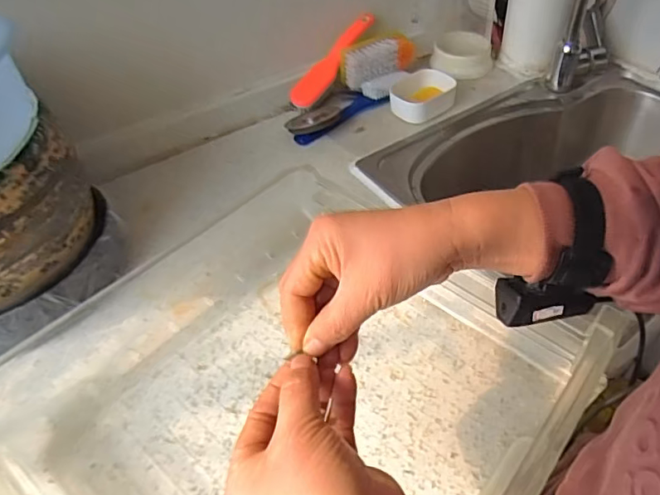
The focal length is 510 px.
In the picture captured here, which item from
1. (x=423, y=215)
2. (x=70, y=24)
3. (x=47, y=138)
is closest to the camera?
(x=423, y=215)

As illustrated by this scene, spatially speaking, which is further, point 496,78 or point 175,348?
point 496,78

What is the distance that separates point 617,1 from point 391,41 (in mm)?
394

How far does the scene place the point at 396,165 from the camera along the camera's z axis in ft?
2.247

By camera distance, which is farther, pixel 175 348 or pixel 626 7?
pixel 626 7

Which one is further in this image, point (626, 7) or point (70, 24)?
point (626, 7)

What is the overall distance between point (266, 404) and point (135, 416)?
0.752ft

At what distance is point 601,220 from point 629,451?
5.29 inches

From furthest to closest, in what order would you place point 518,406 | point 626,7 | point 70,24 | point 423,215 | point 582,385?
point 626,7 → point 70,24 → point 518,406 → point 582,385 → point 423,215

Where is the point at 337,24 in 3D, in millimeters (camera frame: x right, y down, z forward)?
(16, -342, 765)

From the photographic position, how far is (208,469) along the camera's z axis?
0.459m

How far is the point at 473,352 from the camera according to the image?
49.1cm

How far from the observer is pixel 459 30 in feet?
2.787

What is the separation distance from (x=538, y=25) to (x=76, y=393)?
2.570ft

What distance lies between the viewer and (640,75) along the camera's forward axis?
781 millimetres

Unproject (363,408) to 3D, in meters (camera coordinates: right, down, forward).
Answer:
(0.035, 0.142, 0.471)

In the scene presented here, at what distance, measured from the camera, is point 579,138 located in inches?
32.75

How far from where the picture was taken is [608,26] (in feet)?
2.607

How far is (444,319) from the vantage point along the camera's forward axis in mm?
516

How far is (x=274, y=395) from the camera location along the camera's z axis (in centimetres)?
32.0

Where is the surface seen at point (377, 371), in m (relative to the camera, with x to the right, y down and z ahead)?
(0.050, 0.115, 0.493)

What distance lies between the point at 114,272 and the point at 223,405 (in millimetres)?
197

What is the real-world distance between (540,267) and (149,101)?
0.571 m
